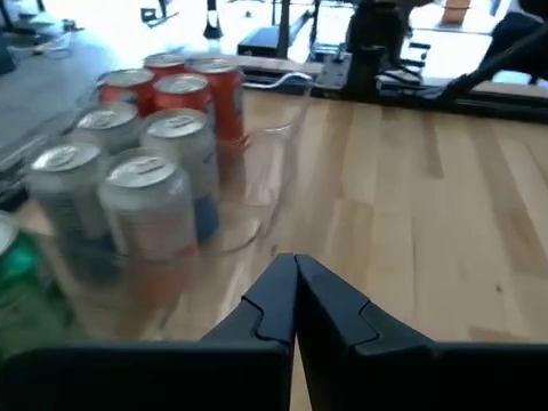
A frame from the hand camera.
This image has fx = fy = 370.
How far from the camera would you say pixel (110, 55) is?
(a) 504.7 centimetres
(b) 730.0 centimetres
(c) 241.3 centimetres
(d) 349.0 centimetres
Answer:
(d)
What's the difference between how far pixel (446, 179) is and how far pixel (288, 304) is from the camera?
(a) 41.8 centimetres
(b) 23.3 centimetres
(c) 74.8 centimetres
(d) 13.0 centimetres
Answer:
(a)
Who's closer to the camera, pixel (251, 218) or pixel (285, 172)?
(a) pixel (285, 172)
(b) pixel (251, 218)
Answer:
(b)
